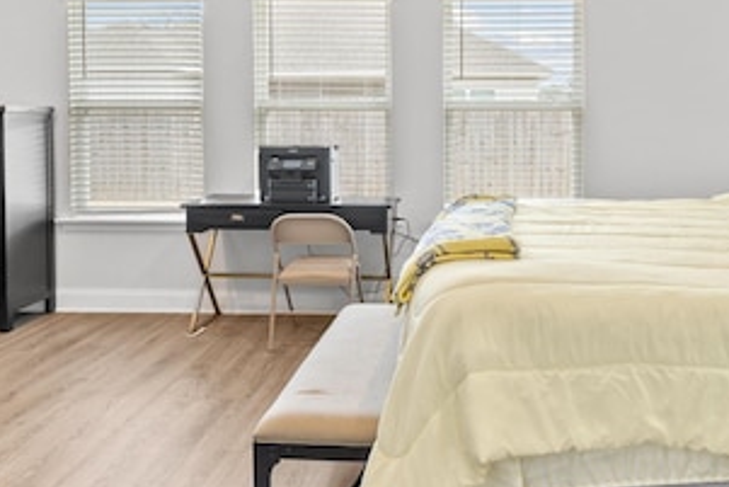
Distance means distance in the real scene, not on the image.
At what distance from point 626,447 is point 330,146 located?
11.0 feet

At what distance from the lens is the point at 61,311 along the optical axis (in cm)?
540

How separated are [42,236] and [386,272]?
2073 mm

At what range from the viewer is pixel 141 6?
5.17m

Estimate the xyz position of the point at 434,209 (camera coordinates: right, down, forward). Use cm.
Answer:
(44, -21, 512)

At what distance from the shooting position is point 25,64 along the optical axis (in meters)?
5.29

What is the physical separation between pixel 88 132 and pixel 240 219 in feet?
4.31

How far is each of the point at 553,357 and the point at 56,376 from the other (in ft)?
9.76

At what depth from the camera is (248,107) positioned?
515cm

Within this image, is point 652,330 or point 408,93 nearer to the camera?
point 652,330

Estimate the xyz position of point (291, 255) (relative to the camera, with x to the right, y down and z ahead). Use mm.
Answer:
(-426, 62, 5177)

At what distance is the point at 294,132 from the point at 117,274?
1408 mm

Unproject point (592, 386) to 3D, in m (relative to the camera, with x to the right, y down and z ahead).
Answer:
(0.47, 0.29, 1.74)

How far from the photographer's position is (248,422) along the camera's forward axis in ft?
11.3

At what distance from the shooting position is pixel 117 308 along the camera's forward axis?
539 centimetres

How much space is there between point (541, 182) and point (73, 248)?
2.90 meters

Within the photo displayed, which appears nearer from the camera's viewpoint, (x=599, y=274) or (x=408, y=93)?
(x=599, y=274)

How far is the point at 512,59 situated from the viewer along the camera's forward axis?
4.93 meters

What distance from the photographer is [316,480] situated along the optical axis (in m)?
2.85

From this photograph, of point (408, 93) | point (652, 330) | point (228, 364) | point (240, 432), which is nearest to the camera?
point (652, 330)

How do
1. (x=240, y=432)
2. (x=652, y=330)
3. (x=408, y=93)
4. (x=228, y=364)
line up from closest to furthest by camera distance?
(x=652, y=330)
(x=240, y=432)
(x=228, y=364)
(x=408, y=93)

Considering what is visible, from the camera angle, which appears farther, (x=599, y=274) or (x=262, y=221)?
(x=262, y=221)

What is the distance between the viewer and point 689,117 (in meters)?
4.84
